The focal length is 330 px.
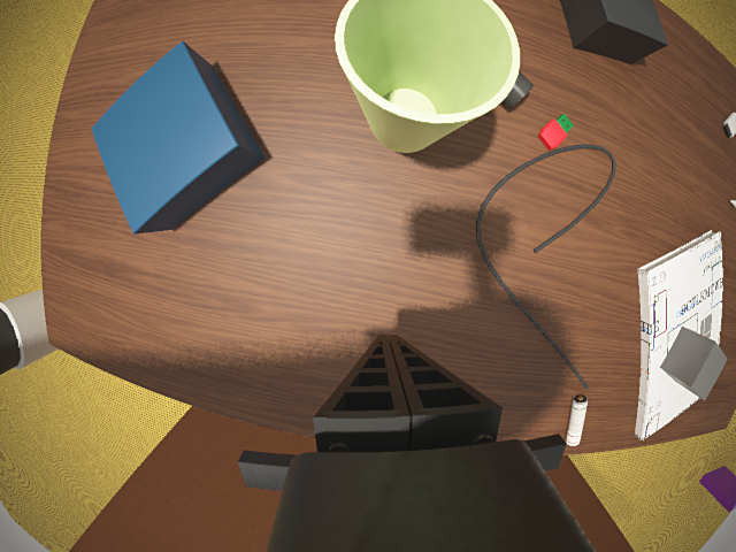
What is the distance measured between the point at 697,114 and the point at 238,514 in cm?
83.2

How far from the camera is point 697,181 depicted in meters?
0.20

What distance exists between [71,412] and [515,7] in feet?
6.57

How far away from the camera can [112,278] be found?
0.753ft

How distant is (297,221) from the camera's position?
21.9 centimetres

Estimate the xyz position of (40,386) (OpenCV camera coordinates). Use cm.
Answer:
(-171.5, 58.2, 104.0)

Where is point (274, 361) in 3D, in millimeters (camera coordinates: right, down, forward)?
(-71, 65, 238)

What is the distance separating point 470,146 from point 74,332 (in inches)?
15.94

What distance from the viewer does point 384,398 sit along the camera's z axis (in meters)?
0.09

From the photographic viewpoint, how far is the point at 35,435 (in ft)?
3.70

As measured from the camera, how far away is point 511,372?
0.775 feet

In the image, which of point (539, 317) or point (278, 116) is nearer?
point (278, 116)

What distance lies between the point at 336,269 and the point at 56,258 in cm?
29.4

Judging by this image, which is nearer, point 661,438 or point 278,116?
point 278,116

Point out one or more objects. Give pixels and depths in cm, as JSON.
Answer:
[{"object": "cup", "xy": [426, 64], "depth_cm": 16.1}, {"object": "box", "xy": [173, 142], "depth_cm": 16.2}, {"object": "USB stick", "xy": [556, 131], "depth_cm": 19.4}, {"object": "book", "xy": [669, 308], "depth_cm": 21.0}, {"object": "cube", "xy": [694, 362], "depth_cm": 18.3}, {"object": "battery", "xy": [576, 420], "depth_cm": 23.1}]

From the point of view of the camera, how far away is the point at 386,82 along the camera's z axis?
181mm

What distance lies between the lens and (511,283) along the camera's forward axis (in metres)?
0.22
